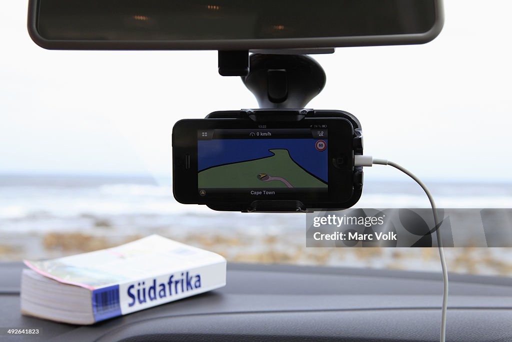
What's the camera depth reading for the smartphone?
44.6 cm
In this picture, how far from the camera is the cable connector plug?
45.5 cm
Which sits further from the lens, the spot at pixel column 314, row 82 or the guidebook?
the guidebook
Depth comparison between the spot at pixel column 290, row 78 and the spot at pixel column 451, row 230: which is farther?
the spot at pixel column 451, row 230
